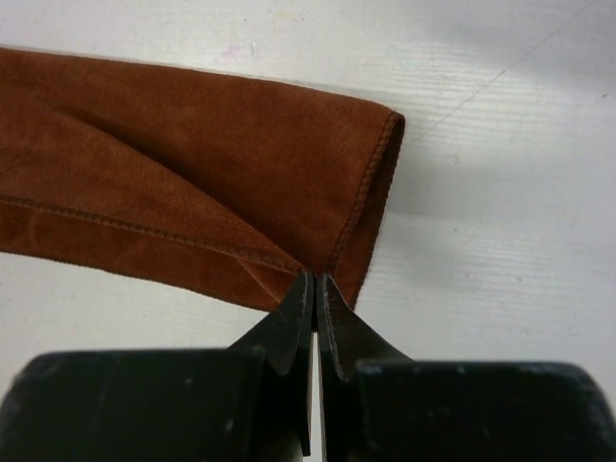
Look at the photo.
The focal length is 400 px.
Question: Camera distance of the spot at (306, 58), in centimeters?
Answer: about 23.0cm

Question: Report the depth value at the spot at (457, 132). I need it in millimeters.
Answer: about 213mm

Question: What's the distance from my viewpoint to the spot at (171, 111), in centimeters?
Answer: about 25.8cm

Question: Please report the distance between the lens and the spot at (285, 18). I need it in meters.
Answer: about 0.229m

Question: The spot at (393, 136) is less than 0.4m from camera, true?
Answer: yes

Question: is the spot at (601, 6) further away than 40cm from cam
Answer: no

